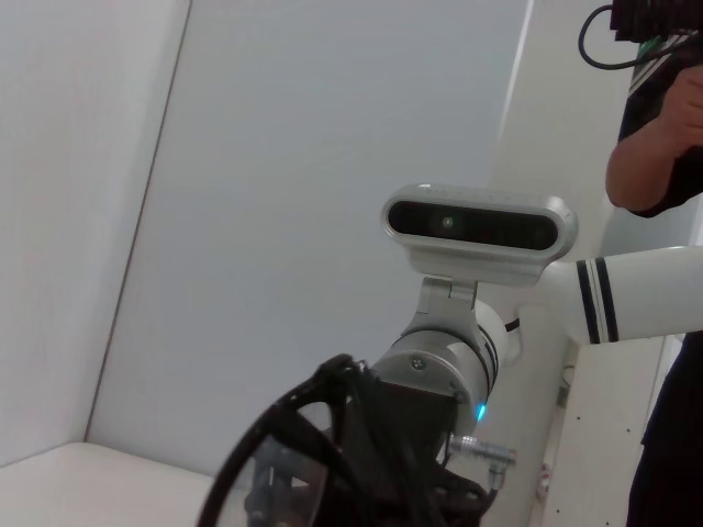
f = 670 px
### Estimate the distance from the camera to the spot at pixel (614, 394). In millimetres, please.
I'd say 1702 millimeters.

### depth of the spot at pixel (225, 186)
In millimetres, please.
It's about 771 millimeters away.

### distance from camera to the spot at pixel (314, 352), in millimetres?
Looks like 748 millimeters.

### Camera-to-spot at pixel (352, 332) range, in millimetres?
Depth: 746 millimeters.

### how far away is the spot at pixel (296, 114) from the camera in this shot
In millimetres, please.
The spot at pixel (296, 114) sits about 766 millimeters away.

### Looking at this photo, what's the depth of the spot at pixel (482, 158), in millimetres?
It's about 739 millimeters away.

